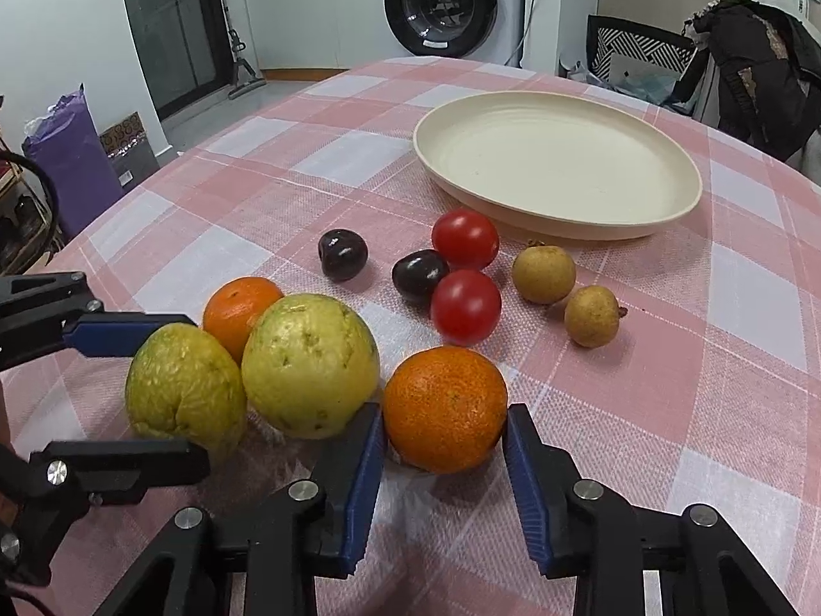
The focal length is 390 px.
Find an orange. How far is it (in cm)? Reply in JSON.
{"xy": [445, 407], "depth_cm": 10.7}
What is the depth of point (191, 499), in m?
0.117
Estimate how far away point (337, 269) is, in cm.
17.4
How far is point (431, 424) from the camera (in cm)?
10.6
